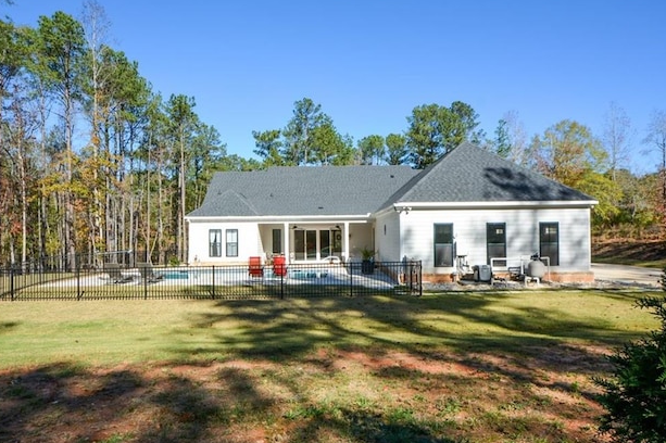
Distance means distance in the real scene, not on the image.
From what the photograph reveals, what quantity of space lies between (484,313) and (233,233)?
56.8ft

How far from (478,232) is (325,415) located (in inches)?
561

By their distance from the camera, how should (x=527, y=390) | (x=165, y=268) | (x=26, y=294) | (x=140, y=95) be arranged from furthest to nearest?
1. (x=140, y=95)
2. (x=165, y=268)
3. (x=26, y=294)
4. (x=527, y=390)

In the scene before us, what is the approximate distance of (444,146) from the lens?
49940 mm

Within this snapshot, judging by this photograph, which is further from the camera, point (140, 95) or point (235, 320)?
point (140, 95)

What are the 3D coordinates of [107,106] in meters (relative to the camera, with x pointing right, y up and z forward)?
(-15.75, 7.99, 28.33)

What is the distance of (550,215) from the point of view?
1717 cm

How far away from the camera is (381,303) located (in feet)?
42.7

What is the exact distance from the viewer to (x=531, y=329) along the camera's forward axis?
32.4ft

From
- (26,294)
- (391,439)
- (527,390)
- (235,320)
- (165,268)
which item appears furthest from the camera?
(165,268)

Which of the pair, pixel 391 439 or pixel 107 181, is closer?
pixel 391 439

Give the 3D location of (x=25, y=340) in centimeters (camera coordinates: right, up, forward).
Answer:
(-646, -250, 858)

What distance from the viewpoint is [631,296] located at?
1352 cm

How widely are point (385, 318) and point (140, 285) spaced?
11350 millimetres

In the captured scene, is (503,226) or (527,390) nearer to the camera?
(527,390)

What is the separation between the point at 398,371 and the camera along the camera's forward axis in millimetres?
5762

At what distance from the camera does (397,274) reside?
17.5 m

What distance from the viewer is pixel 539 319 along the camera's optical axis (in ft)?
35.4

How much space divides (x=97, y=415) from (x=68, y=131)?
1073 inches

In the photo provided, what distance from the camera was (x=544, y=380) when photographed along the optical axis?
211 inches

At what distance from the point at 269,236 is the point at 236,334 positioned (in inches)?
732

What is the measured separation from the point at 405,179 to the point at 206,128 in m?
25.9

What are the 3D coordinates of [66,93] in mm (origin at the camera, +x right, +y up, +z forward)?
(-17344, 8319, 26488)
